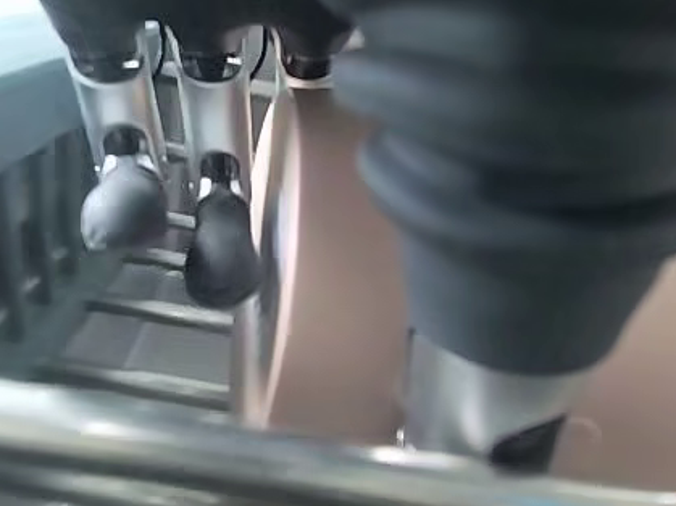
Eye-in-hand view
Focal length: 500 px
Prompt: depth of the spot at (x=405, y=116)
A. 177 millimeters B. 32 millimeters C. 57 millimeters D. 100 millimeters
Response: C. 57 millimeters

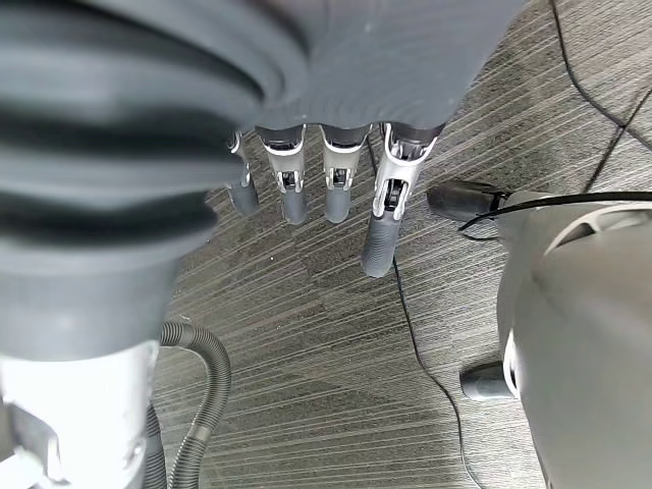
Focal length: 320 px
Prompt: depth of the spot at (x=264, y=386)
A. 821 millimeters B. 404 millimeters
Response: A. 821 millimeters

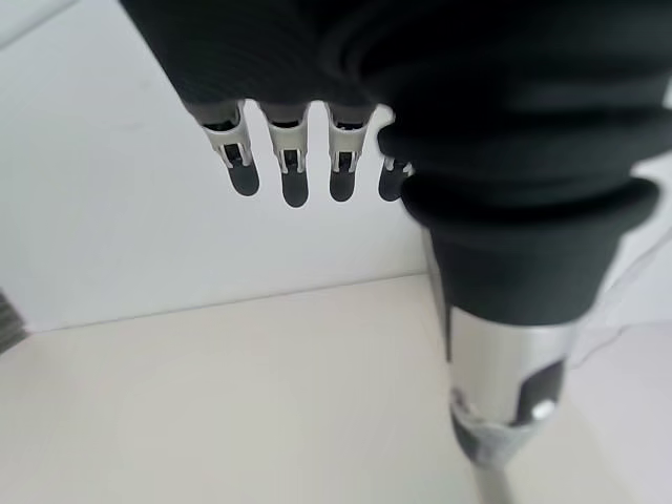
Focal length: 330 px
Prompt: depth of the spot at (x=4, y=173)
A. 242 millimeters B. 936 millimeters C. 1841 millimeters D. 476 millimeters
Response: D. 476 millimeters

